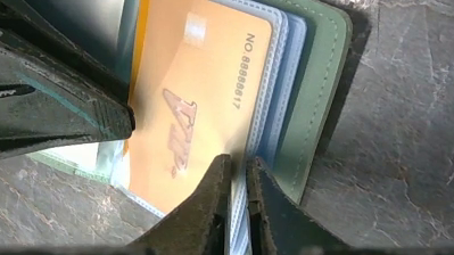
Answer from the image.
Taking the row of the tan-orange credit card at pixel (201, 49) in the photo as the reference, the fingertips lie below it.
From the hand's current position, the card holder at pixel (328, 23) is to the right.
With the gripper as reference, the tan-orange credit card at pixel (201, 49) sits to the left.
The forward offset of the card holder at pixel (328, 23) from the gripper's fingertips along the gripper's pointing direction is 0.9 inches.
